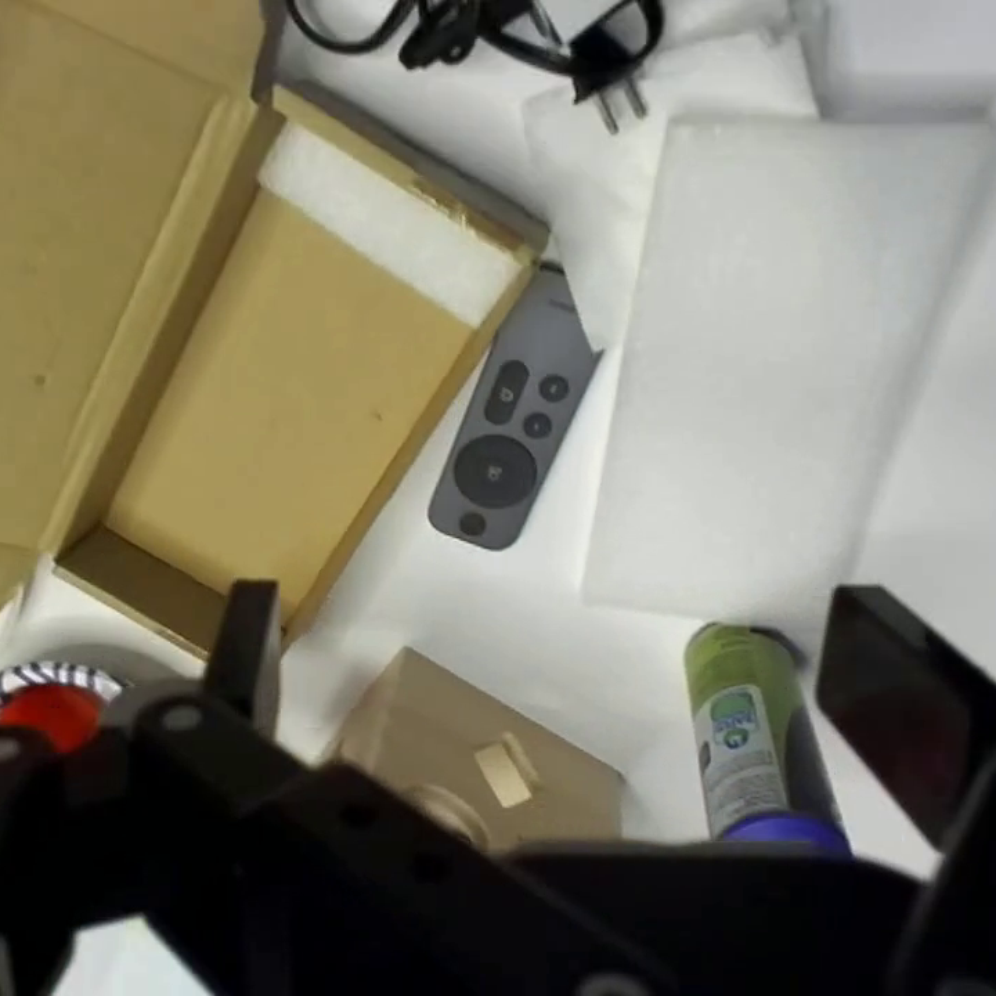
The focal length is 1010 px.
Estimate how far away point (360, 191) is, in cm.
42.2
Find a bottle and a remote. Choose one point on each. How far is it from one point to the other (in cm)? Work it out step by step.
Bottle: at (749, 749), depth: about 41.6 cm
Remote: at (506, 428), depth: about 46.5 cm
Difference across the image: about 16.3 cm
Depth difference = 46.5 - 41.6 = 4.9 cm
Distance = sqrt(difference across the image^2 + depth difference^2) = sqrt(16.3^2 + 4.9^2) = 17.0 cm
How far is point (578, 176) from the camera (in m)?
0.409
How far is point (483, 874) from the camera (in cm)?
8.4
